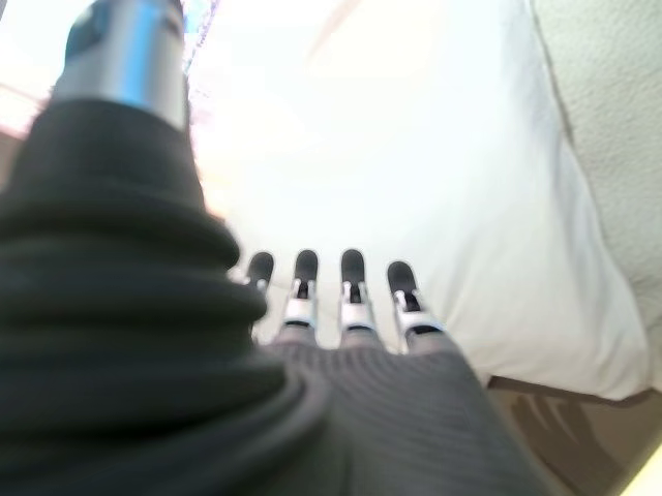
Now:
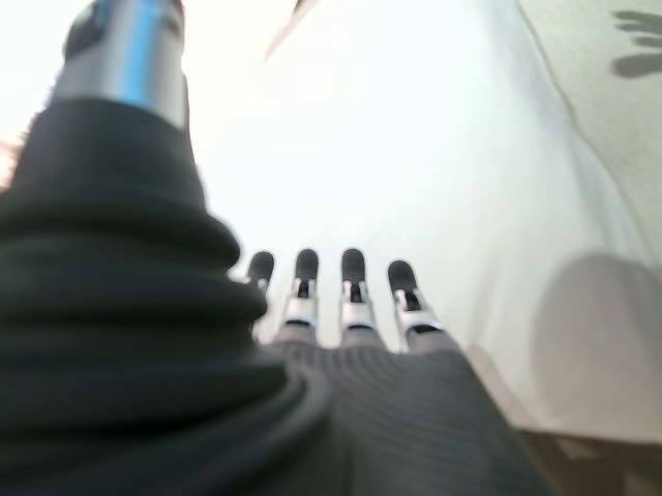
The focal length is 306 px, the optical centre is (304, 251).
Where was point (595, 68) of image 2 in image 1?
[597, 74]
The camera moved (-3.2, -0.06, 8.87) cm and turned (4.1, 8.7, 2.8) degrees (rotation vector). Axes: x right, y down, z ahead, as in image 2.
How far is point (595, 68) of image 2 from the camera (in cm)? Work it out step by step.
In image 1: (597, 74)
Lens distortion: too large to triangulate
Depth by eye ≈ 30.2 cm
